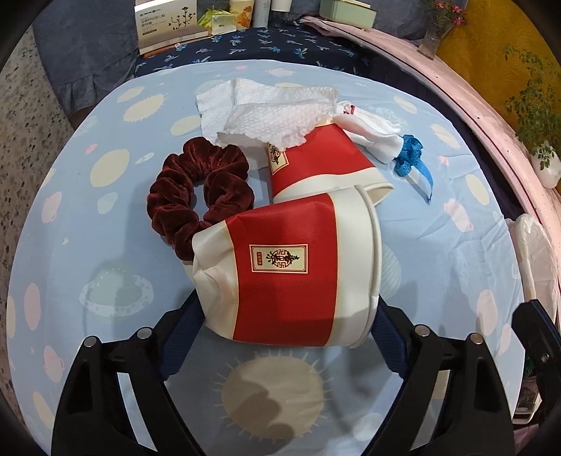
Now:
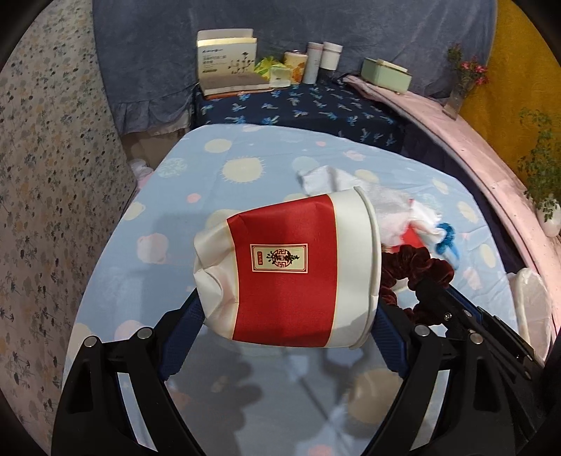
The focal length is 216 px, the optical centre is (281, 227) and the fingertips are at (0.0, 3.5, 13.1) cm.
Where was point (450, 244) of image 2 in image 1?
[417, 164]
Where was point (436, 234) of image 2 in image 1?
[389, 143]
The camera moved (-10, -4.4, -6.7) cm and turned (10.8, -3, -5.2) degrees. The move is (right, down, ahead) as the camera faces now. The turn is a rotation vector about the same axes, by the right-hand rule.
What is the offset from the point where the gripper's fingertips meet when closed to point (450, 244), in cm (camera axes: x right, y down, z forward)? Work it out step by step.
In image 1: (417, 164)
Lens distortion: too large to triangulate
Depth ≈ 24.1 cm
Right of the camera ≈ 24.3 cm
Down from the camera ≈ 2.4 cm
Offset = (right, down, depth) - fingertips = (24.3, 2.4, 24.1) - (0.0, 3.5, 13.1) = (24.3, -1.1, 11.0) cm
Is that point where the fingertips would close? no
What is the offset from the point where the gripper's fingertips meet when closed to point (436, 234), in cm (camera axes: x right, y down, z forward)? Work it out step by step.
In image 1: (389, 143)
Lens distortion: too large to triangulate
Depth ≈ 23.7 cm
Right of the camera ≈ 20.9 cm
Down from the camera ≈ 1.0 cm
Offset = (right, down, depth) - fingertips = (20.9, 1.0, 23.7) - (0.0, 3.5, 13.1) = (20.9, -2.5, 10.6) cm
Is that point where the fingertips would close? no
